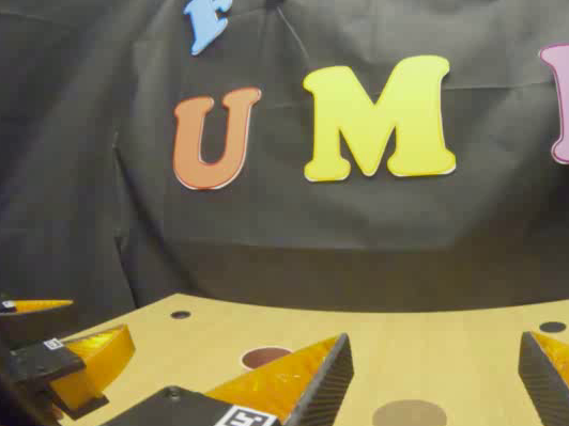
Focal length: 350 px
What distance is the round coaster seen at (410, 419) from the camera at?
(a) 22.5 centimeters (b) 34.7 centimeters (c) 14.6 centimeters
b
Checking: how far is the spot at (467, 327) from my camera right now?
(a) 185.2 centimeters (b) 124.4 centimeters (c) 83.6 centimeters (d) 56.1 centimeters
d
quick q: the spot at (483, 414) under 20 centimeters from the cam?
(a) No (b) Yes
a
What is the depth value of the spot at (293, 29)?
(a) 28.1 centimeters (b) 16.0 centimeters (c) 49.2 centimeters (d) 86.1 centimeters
d
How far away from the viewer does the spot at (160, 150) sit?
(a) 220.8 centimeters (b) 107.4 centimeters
b
